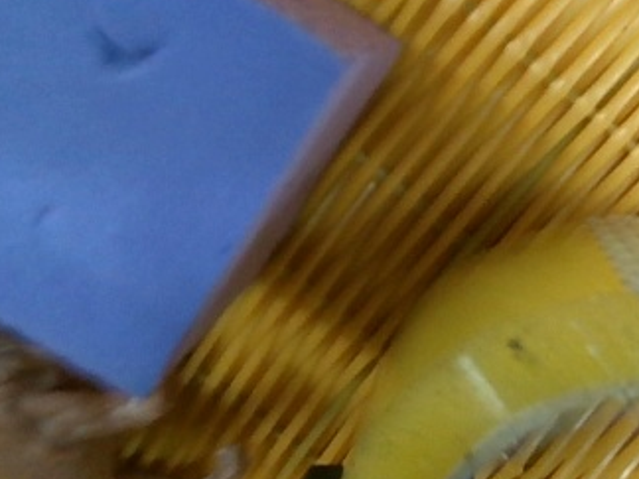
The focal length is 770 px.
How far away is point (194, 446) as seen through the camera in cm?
19.0

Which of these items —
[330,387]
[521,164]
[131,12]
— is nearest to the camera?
[131,12]

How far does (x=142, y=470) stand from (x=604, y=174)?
128 mm

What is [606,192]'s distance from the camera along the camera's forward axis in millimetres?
149

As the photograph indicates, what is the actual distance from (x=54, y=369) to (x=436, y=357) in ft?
0.28

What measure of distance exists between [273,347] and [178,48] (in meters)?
0.09

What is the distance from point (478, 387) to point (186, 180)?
0.05 metres

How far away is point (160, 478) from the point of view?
191mm

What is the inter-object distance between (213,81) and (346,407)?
98mm

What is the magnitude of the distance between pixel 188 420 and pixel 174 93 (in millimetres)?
106

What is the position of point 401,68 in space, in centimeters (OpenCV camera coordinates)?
(1.7, -3.5, 15.3)

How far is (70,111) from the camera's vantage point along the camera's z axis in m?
0.11

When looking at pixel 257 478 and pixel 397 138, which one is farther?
pixel 257 478

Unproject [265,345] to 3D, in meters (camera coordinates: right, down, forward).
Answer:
(-0.012, 0.024, 0.179)

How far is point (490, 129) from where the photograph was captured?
15.2 cm

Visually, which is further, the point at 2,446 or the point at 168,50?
the point at 2,446

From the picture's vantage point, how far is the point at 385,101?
0.16 meters

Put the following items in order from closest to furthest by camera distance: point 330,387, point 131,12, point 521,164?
point 131,12 < point 521,164 < point 330,387

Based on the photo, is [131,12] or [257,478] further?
[257,478]

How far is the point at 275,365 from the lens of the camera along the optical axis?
0.18 m

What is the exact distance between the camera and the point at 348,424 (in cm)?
17.9

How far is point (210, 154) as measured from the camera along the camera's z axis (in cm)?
10.7

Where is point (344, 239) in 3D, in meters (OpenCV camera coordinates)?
(0.006, 0.000, 0.167)
